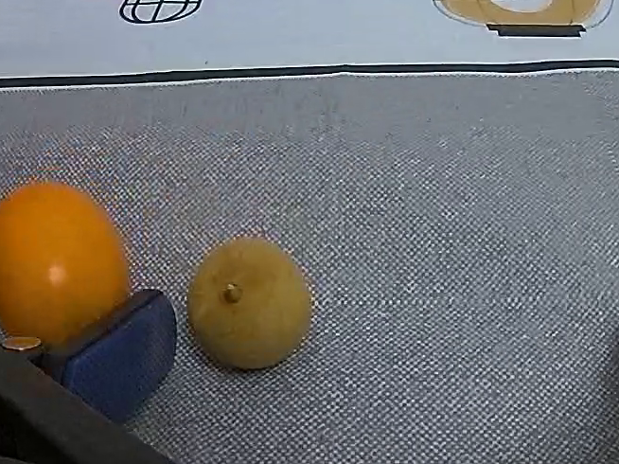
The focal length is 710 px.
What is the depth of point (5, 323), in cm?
12.4
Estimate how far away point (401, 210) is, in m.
0.174
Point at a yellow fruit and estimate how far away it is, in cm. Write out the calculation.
Location: (250, 296)
Endpoints: (203, 261), (292, 350)
Size in pixels = sqrt((292 - 203)**2 + (350 - 261)**2) = 126 px
Actual size ~ 2.5 cm
Distance from the camera = focal length * actual size / size in pixels = 710 * 2.5 / 126 = 14.1 cm
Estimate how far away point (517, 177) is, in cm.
18.3
